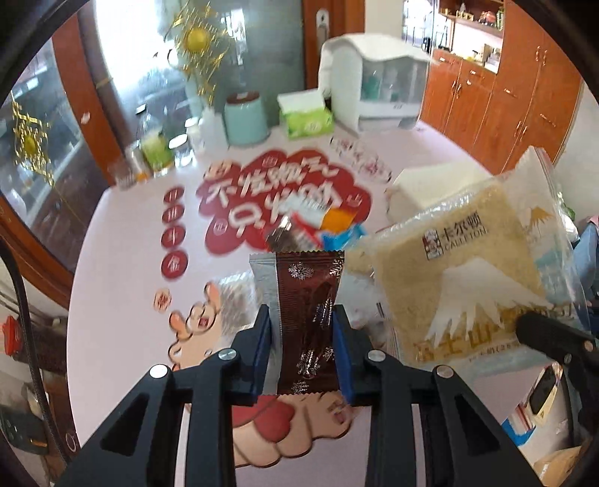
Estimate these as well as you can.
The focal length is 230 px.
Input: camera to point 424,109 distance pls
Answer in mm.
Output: About 1693 mm
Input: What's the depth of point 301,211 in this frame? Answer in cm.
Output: About 38.3 cm
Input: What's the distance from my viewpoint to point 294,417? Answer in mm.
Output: About 225 mm
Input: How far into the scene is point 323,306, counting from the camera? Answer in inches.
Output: About 4.2 in
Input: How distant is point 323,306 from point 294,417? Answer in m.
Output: About 0.206 m
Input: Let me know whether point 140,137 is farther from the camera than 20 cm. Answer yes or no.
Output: Yes
